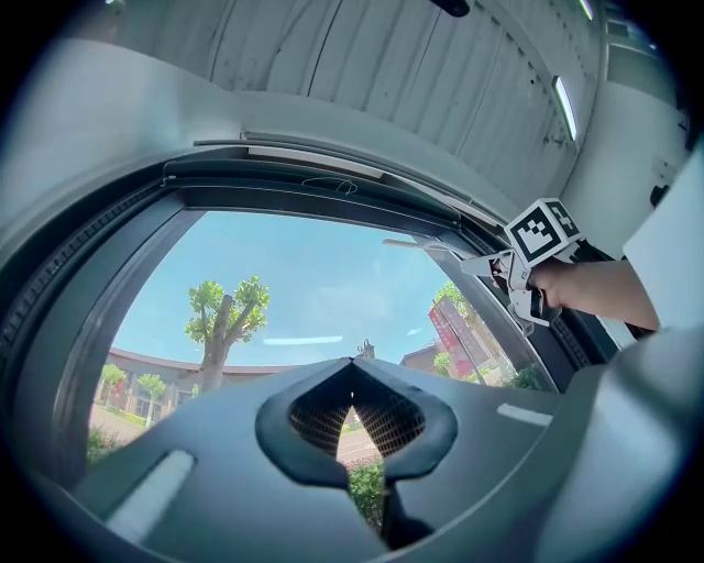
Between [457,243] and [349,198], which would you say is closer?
[349,198]

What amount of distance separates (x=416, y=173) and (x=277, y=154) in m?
0.953

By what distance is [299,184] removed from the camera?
308mm

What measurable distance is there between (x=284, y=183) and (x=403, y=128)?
4.418 feet

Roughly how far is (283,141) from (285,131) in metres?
0.068

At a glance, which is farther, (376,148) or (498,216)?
(498,216)

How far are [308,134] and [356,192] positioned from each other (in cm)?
82.3

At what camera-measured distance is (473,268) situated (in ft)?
0.858

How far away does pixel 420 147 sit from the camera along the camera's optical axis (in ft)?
3.504

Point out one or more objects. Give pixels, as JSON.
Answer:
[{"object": "squeegee", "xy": [440, 247]}]

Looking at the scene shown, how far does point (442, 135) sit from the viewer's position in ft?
3.749

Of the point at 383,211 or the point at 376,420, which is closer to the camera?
the point at 376,420

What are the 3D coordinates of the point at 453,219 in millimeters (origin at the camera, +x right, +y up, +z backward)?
(335, 191, -485)

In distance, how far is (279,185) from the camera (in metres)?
0.290

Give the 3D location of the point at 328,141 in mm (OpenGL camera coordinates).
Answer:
(-140, 812, -831)

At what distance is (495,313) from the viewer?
0.346 metres

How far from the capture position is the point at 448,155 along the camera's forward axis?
1.204m

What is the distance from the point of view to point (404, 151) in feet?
3.343
